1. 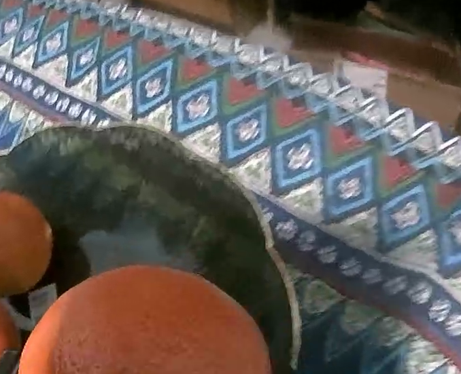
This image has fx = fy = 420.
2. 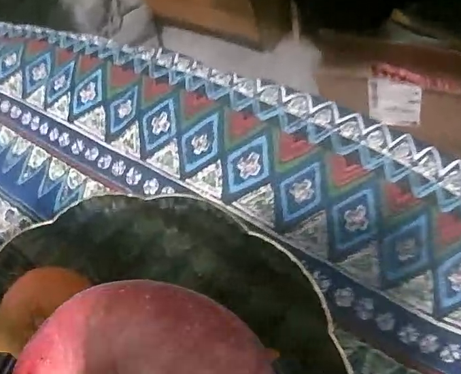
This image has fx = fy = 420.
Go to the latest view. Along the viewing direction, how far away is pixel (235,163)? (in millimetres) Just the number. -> 263
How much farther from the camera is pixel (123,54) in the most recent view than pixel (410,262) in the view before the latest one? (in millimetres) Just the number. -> 117
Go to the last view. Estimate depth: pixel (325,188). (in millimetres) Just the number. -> 242
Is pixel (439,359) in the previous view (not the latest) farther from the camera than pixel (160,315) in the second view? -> yes
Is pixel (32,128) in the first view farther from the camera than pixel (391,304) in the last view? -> yes
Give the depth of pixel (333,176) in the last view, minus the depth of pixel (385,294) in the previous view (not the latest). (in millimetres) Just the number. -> 52
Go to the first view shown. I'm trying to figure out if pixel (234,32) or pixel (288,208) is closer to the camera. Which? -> pixel (288,208)
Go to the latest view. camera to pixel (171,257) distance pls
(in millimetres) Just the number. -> 251
